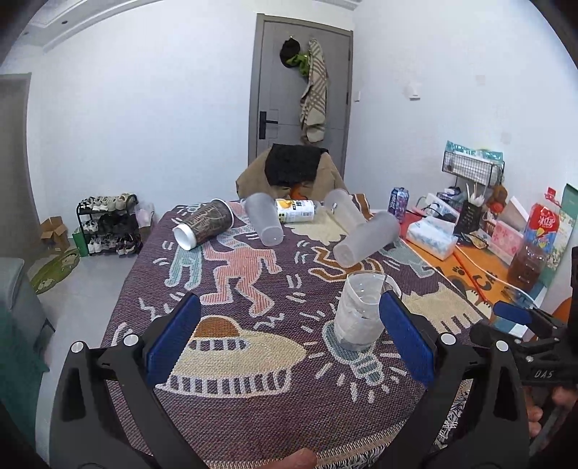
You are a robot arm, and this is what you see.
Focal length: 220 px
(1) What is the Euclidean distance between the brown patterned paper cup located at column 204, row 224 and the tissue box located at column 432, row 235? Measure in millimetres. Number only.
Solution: 587
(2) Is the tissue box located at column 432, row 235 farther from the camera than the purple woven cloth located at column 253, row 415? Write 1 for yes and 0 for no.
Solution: 1
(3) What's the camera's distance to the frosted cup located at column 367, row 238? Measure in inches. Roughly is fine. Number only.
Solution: 18
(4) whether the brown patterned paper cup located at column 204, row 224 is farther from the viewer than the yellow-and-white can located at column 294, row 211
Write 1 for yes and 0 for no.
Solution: 0
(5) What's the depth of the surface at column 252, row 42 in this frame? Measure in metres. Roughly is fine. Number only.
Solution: 1.32
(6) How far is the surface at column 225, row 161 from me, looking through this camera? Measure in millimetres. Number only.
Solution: 1753
